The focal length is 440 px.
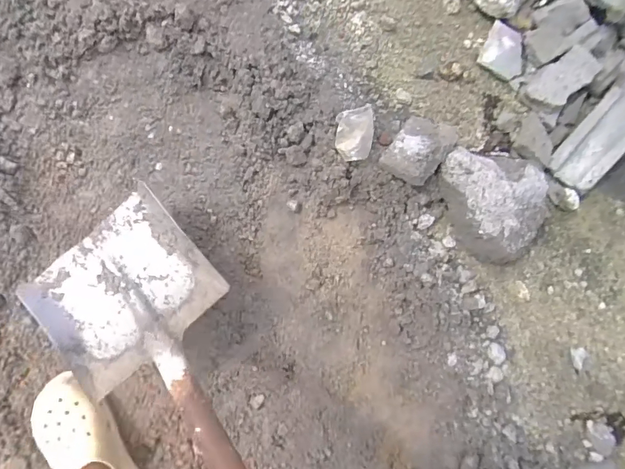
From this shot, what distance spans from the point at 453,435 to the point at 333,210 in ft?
1.53

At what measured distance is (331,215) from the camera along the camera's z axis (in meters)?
0.82

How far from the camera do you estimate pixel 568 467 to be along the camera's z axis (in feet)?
2.68

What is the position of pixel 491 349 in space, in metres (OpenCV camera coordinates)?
(0.335, 0.215, 0.817)

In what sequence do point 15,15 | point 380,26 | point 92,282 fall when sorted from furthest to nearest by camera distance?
point 380,26 > point 15,15 > point 92,282

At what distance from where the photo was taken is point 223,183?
78.6 cm

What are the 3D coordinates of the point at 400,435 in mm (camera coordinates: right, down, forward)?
(164, 372, 812)

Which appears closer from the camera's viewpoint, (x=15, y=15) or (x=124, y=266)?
(x=124, y=266)

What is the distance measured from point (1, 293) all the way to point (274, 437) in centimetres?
50.5

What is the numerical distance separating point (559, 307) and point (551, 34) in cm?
54.4

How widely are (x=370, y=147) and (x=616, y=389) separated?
68.3 centimetres

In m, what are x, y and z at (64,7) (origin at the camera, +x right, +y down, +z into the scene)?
(-0.419, -0.384, 0.741)

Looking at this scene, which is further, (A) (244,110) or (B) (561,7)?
(B) (561,7)

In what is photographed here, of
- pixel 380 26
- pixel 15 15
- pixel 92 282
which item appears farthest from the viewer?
pixel 380 26

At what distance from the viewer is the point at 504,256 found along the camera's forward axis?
2.599ft

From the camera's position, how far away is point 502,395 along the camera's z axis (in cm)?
78.9

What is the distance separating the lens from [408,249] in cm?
79.4

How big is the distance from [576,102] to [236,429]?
36.30 inches

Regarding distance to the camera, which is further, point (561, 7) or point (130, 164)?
point (561, 7)

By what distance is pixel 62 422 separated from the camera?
0.66m

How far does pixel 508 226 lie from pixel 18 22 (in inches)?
35.32

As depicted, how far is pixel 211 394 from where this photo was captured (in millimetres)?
746

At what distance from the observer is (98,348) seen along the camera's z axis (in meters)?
0.62
